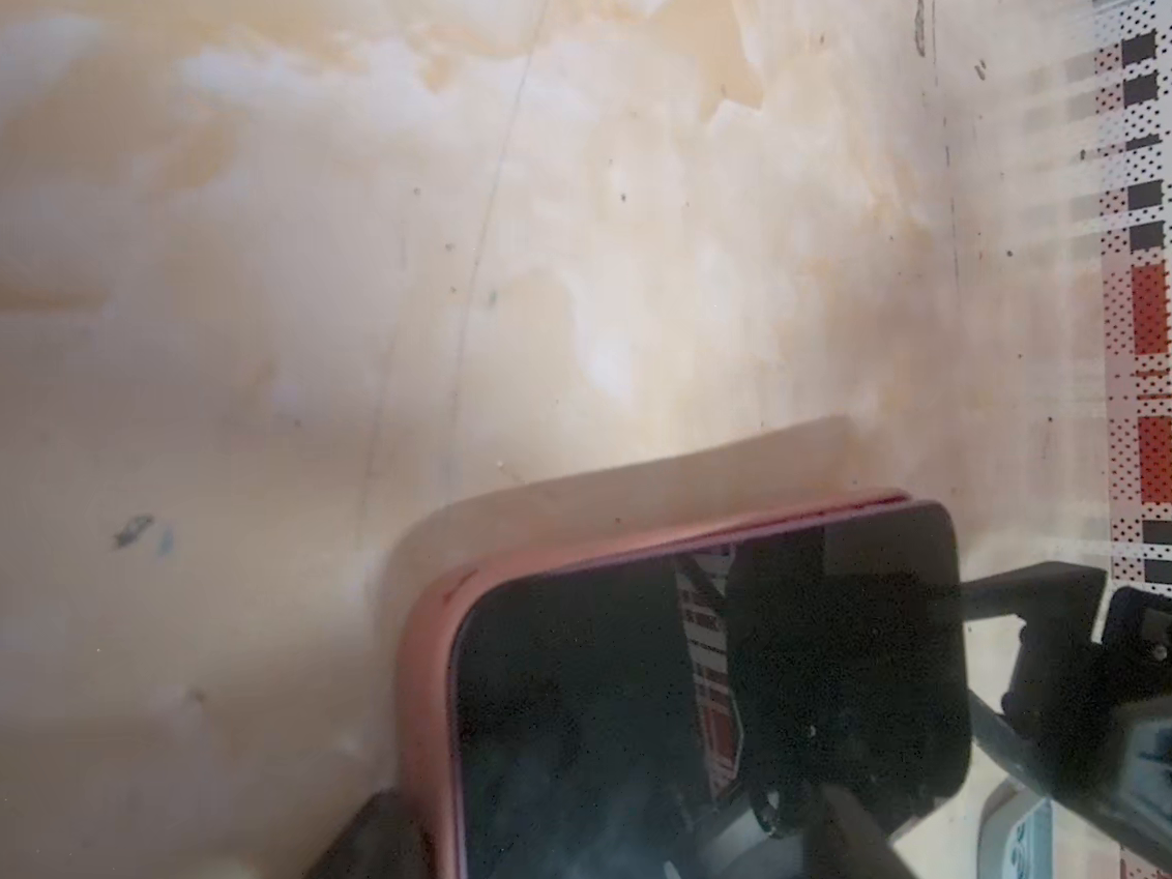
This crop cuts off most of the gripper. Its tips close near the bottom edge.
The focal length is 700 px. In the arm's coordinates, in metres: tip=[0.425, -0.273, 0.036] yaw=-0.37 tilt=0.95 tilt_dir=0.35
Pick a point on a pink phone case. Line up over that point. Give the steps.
Pink phone case: at (431, 682)
Going straight down, the gripper lands at: (545, 815)
Offset right in the image ≈ -0.018 m
Offset up in the image ≈ 0.020 m
Image right, in the arm's axes = (cos(yaw), sin(yaw)) = (cos(-0.37), sin(-0.37)) = (0.932, -0.362)
Image up, in the arm's axes = (-sin(yaw), cos(yaw)) = (0.362, 0.932)
Move = offset right × image right + offset up × image up = -0.018 × (0.932, -0.362) + 0.020 × (0.362, 0.932) = (-0.010, 0.025) m
New position = tip + move = (0.425, -0.273) + (-0.010, 0.025) = (0.415, -0.248) m
Distance to move = √((-0.010)² + 0.025²) = 0.027 m
Lined up before moving (within 0.02 m)? 0.027 ≥ 0.02, so no
